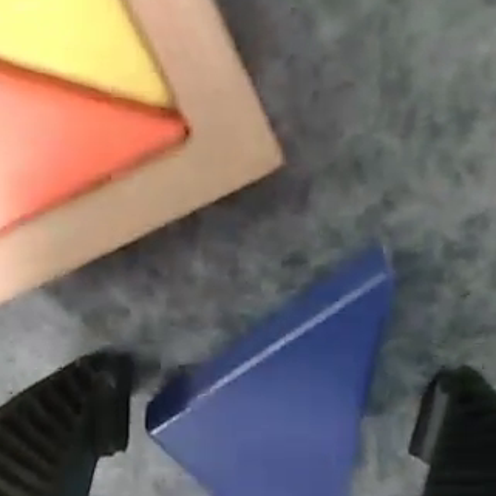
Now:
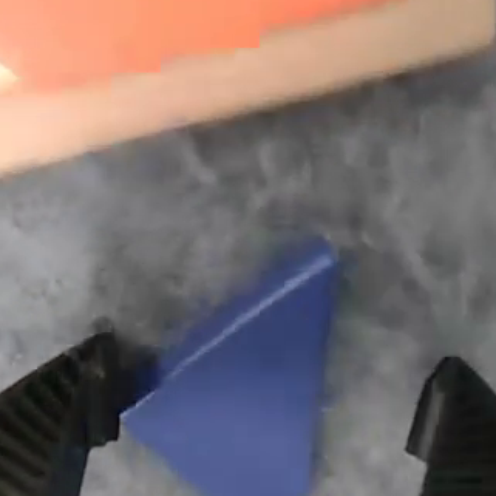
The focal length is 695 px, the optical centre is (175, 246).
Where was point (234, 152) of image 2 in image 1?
[95, 291]
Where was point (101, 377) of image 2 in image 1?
on the gripper
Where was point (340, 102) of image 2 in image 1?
[178, 229]
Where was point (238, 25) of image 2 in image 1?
[39, 202]
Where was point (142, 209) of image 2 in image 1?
[30, 355]
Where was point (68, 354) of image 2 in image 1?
on the gripper
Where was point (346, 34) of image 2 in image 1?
[142, 187]
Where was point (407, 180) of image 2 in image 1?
[266, 283]
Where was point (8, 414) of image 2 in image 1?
on the gripper
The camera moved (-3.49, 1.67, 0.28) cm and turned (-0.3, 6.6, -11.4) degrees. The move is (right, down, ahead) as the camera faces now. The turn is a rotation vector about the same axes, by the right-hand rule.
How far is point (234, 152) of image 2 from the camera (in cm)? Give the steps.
Match in image 1: (95, 291)
Lens distortion: small
Without the rotation = (95, 291) rotated by (0.3, -6.6, 11.4) degrees = (6, 263)
Disparity in x = 6 - 234 = -228 px
Pixels from centre = 6 - 175 = -169 px
Depth = (focal length * move right - pixels from centre * move ahead) / disparity = (695 * (-3.49) - (-169) * 0.28) / (-228) = (-2425.55 - (-47.32)) / (-228) = -2378.23 / (-228) = 10.4 cm
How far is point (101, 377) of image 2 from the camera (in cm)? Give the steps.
Match in image 1: it moves with the camera, so can't triangulate
Estimated depth ~ 10.9 cm
